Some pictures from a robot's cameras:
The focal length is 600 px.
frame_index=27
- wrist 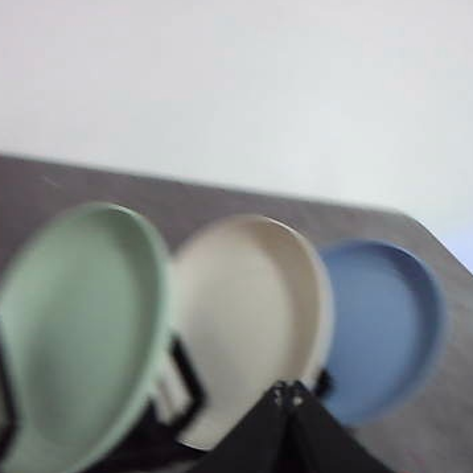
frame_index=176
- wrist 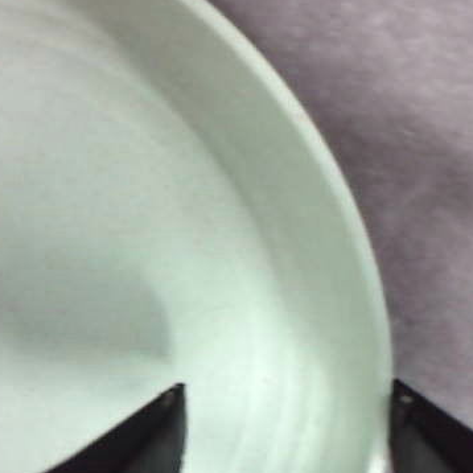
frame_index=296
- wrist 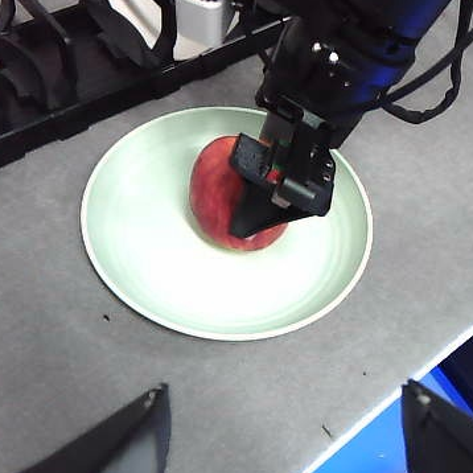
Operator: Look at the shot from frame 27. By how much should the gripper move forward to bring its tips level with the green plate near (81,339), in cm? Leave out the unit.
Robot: 28.3
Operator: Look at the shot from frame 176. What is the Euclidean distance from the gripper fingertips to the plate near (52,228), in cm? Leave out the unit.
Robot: 7.2
